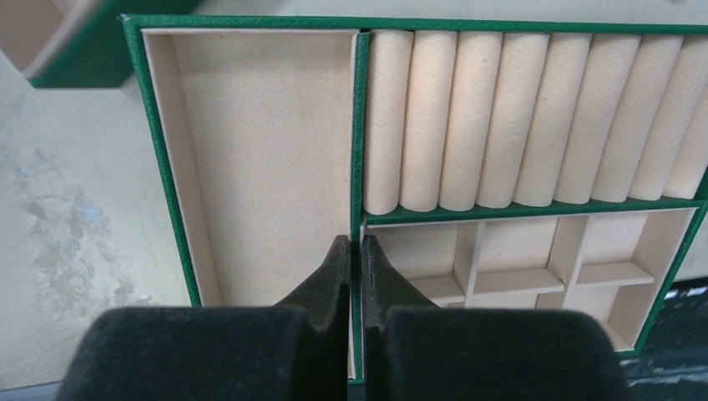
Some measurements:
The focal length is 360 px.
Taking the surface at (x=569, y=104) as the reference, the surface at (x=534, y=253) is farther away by 0.041 meters.
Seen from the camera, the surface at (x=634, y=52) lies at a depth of 0.113 meters.
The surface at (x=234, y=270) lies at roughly 0.158 meters from the camera.
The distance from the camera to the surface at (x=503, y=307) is 0.163 meters.
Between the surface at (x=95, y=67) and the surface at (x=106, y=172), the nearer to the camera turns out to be the surface at (x=95, y=67).
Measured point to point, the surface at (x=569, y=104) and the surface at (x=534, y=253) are 0.068 meters apart.
